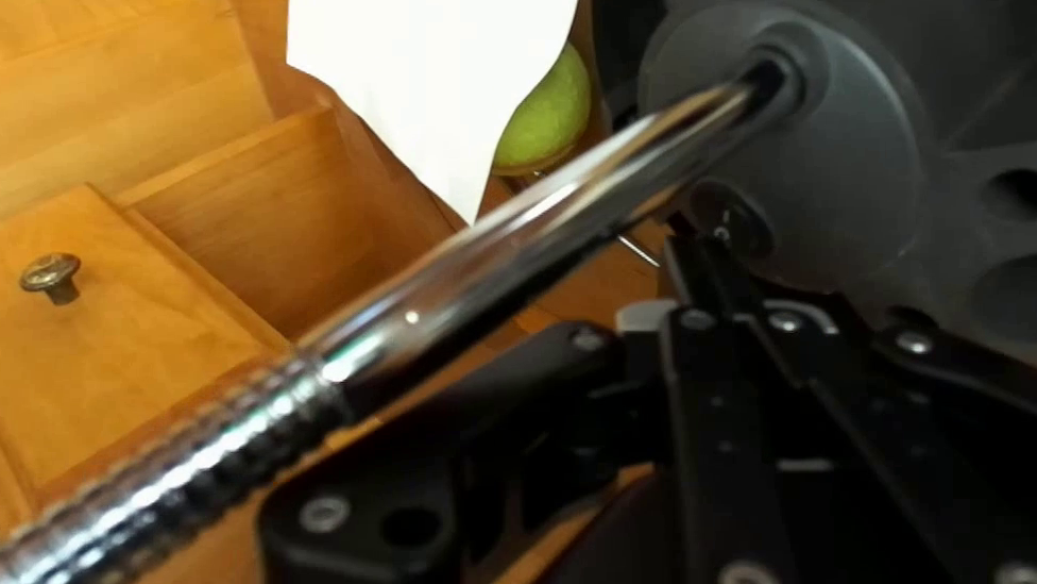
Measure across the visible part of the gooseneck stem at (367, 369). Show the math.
Physical size ≈ 1.3 cm
Edges: (334, 318), (390, 405)
Size in pixels = sqrt((390 - 334)^2 + (405 - 318)^2) = 103 px
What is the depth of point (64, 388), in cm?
27.3
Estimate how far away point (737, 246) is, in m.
0.180
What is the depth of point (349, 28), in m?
0.383
